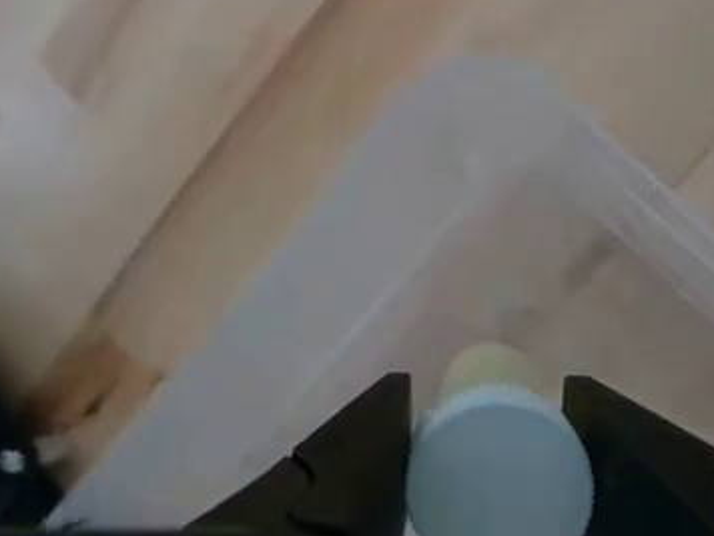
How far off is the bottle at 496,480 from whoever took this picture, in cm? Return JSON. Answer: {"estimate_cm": 8.5}
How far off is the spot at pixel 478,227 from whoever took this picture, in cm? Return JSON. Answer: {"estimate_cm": 22.6}
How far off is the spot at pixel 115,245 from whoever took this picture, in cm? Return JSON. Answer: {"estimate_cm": 28.6}
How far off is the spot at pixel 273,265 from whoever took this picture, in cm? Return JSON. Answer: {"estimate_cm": 25.7}
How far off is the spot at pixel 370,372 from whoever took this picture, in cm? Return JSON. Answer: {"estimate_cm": 24.3}
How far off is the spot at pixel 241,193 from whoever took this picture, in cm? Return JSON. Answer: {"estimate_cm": 26.3}
